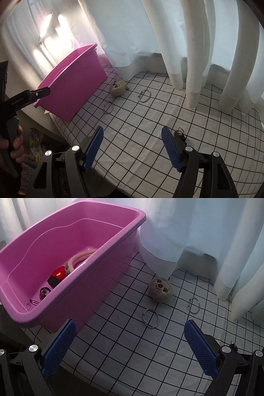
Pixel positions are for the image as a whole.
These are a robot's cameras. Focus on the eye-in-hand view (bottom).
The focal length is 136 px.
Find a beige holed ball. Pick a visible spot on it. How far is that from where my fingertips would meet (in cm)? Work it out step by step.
Where the fingertips would meet: at (129, 318), depth ≈ 13.1 cm
Beige holed ball: at (160, 289), depth ≈ 34.5 cm
Ahead = object depth − fingertip depth = 34.5 − 13.1 = 21.4 cm
Right of the fingertips ≈ 7.9 cm
Down from the fingertips ≈ -1.6 cm
Straight-line distance = √(ahead² + right² + down²) = √(21.4² + 7.9² + (-1.6)²) = 22.9 cm
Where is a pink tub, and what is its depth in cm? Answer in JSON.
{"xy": [95, 293], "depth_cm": 28.5}
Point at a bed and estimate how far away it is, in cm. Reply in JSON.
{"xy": [130, 357], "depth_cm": 27.3}
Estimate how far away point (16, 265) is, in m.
0.261
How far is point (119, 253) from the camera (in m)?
0.295
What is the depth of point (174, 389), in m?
0.223
